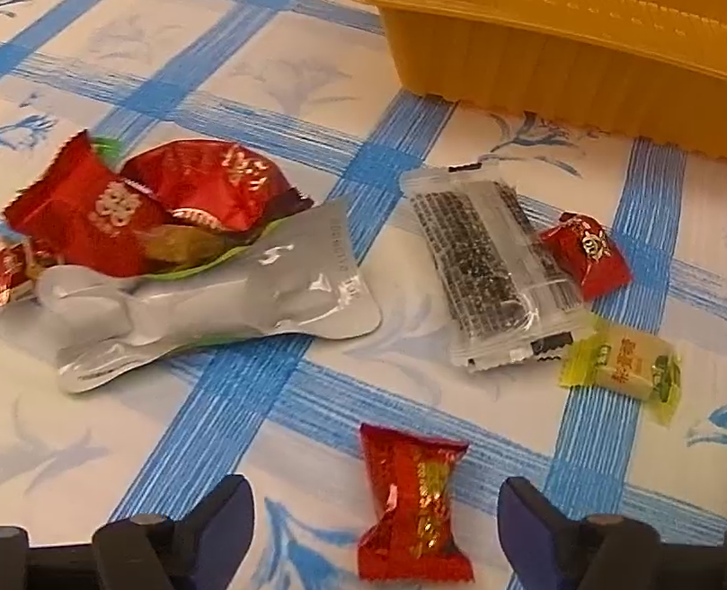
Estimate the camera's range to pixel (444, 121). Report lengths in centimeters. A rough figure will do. about 31cm
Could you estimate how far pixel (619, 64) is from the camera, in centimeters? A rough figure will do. about 26cm
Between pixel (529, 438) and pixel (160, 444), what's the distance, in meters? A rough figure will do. about 0.12m
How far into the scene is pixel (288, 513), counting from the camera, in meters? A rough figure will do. about 0.20m
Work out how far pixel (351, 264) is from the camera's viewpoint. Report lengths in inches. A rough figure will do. about 10in
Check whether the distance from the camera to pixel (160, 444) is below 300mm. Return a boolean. true
